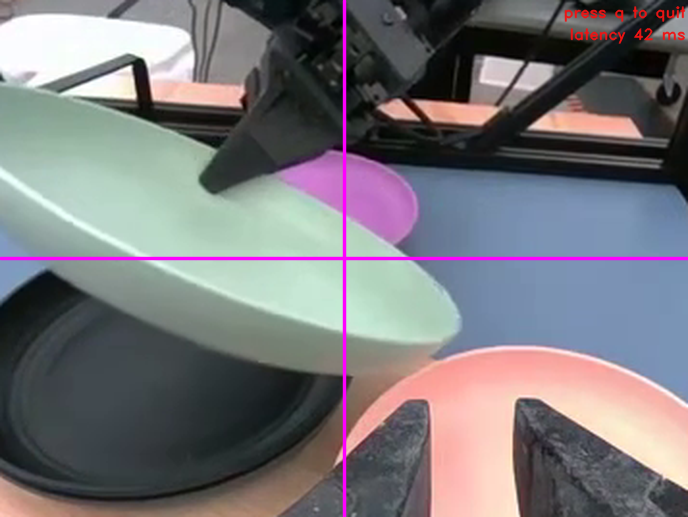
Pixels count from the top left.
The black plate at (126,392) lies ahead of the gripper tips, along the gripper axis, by twenty centimetres.
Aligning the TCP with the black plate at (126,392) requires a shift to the left.
